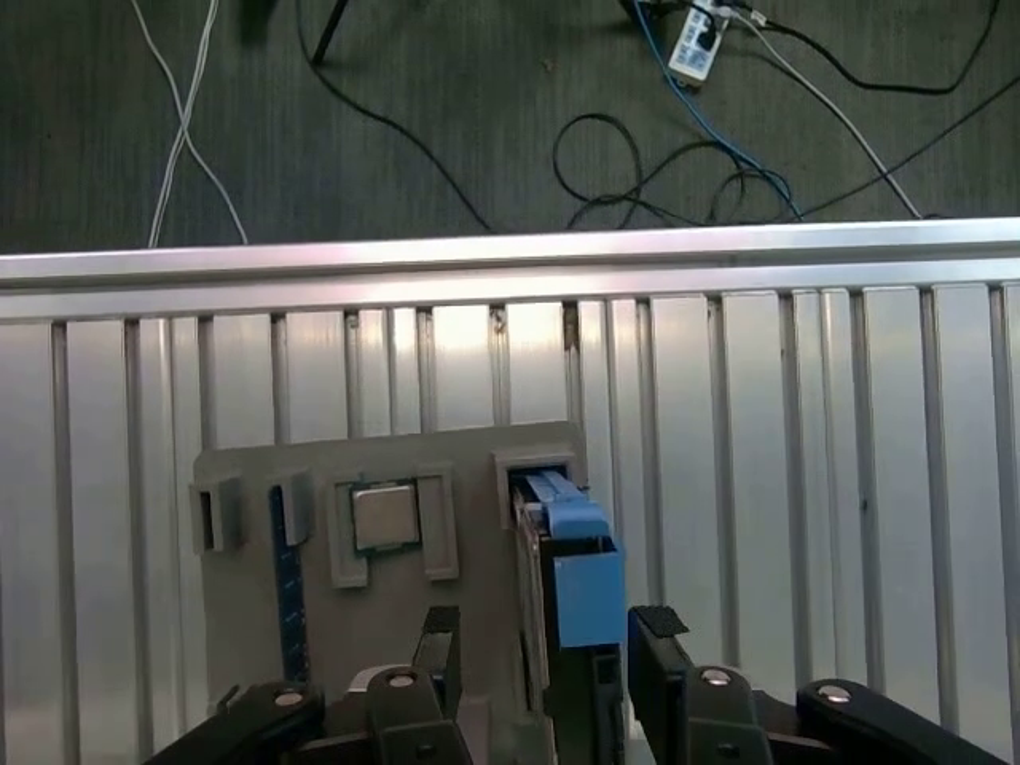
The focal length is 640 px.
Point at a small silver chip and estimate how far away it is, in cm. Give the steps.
Position in the image: (384, 509)
Edge pixels: (381, 486), (388, 548)
Size in the image = √((388 − 381)² + (548 − 486)²) = 62 px
Real size ≈ 3.2 cm
Depth = focal length × real size / size in the image = 640 × 3.2 / 62 = 33.0 cm
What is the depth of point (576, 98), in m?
1.201
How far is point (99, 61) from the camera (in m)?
1.197
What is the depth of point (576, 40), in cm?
120.1
